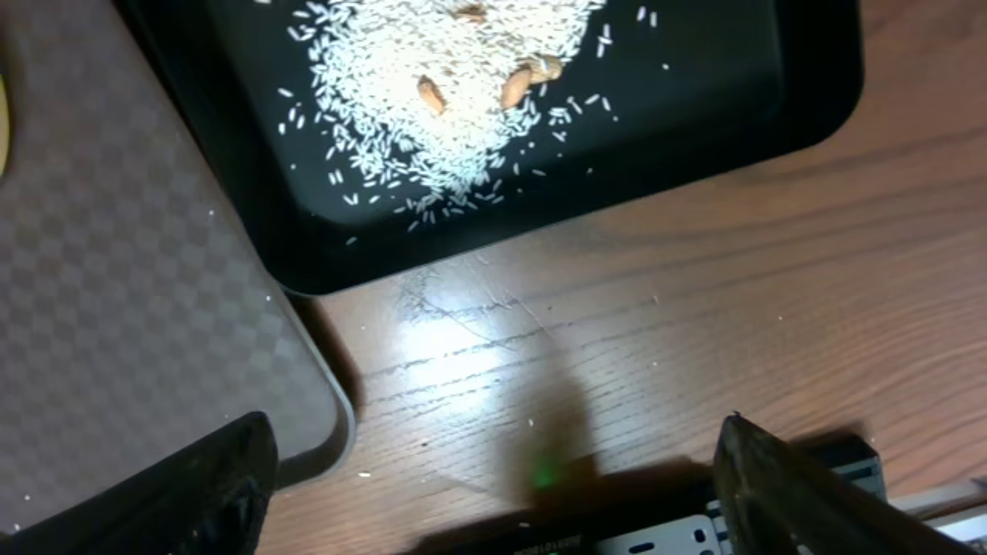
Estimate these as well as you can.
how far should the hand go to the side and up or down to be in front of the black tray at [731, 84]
Right by 0.117 m / up by 0.056 m.

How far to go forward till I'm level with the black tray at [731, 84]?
0.187 m.

